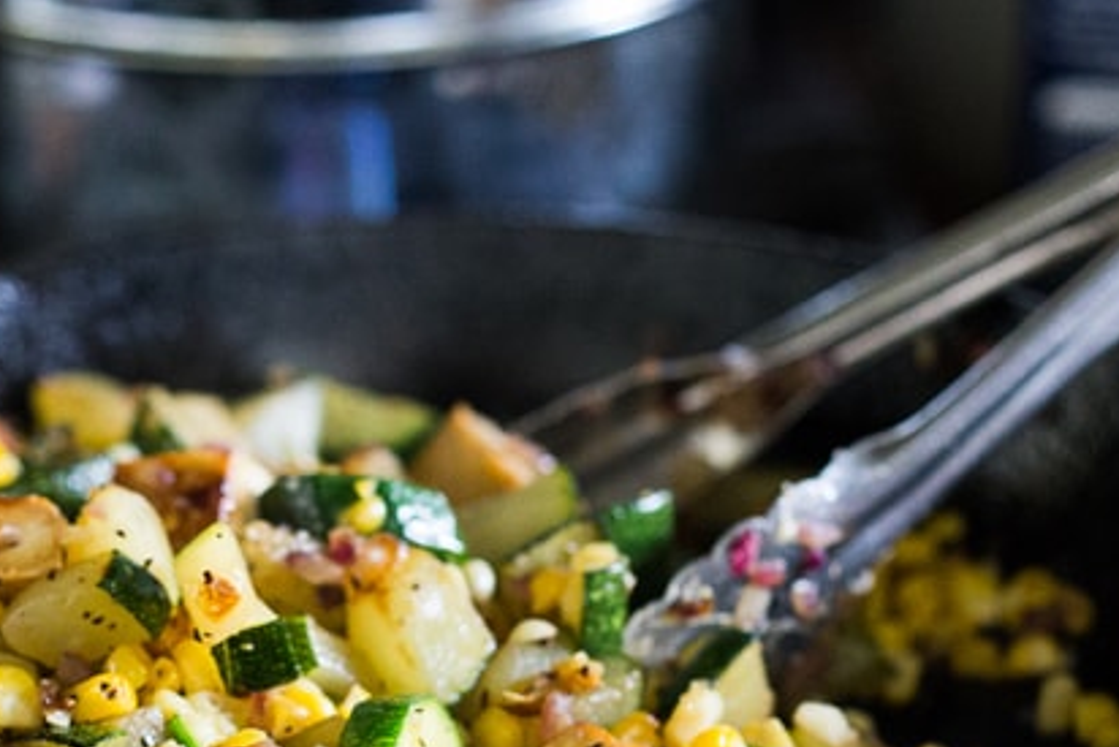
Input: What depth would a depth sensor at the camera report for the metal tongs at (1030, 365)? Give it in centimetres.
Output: ~54.3 cm
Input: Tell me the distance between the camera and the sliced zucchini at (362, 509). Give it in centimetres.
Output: ~52.1 cm
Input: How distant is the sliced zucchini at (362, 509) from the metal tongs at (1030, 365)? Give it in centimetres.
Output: ~11.2 cm
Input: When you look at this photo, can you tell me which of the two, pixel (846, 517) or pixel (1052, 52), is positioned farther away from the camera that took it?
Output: pixel (1052, 52)
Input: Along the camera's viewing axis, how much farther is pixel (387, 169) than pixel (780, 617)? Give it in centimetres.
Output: ~13.2 cm
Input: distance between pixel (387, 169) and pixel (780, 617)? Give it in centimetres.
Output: ~17.2 cm
